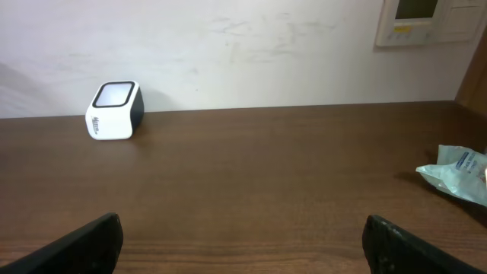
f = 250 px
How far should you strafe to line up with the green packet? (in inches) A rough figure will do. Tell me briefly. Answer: Just about 11 inches right.
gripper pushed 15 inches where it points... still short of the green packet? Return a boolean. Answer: false
